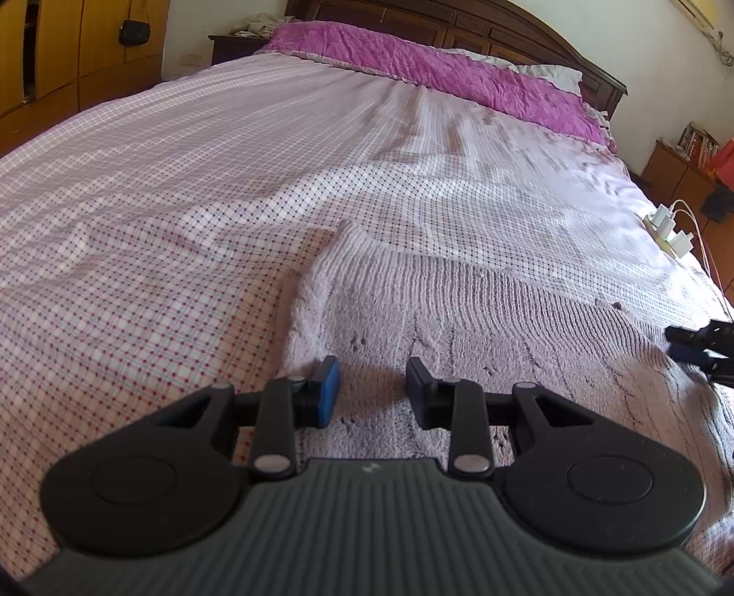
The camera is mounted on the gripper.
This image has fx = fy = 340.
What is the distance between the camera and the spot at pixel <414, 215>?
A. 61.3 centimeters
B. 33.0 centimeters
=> B. 33.0 centimeters
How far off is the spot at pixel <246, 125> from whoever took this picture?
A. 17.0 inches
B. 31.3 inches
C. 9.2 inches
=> A. 17.0 inches
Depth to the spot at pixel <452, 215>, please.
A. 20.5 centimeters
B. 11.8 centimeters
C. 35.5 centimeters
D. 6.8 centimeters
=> C. 35.5 centimeters
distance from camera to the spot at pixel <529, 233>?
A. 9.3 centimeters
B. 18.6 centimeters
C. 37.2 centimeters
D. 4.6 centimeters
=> C. 37.2 centimeters
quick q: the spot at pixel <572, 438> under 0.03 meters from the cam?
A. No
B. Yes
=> A. No
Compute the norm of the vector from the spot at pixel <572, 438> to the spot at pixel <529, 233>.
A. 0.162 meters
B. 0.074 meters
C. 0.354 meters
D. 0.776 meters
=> C. 0.354 meters
